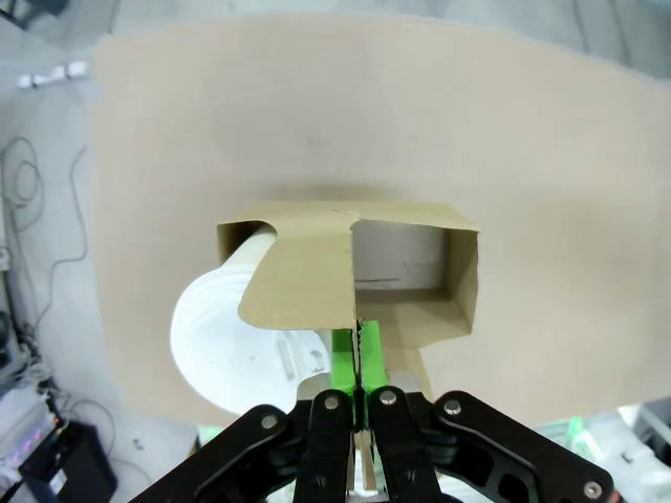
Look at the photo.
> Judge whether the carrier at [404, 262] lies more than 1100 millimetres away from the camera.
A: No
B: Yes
A
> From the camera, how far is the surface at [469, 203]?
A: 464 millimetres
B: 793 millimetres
A
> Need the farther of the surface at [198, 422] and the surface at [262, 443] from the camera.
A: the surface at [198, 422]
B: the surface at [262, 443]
A
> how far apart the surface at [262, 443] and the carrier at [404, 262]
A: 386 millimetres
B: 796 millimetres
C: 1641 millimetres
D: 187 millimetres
A
